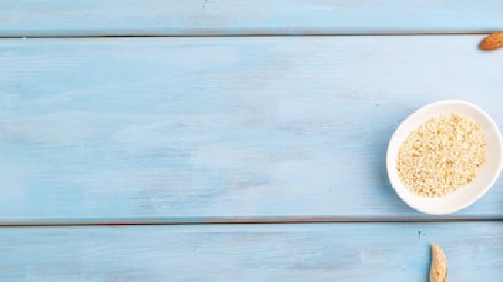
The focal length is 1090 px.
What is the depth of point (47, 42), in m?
0.90
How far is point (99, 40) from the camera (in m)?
0.90
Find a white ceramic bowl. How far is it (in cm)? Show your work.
Location: (462, 191)
Edges: (403, 201), (489, 117)
Apparent size = √((489 − 403)² + (201 − 117)²) = 120 px
Real size ≈ 9.4 cm
Distance from the camera = focal length × real size / apparent size = 1090 × 9.4 / 120 = 85.4 cm
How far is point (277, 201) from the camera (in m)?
0.88
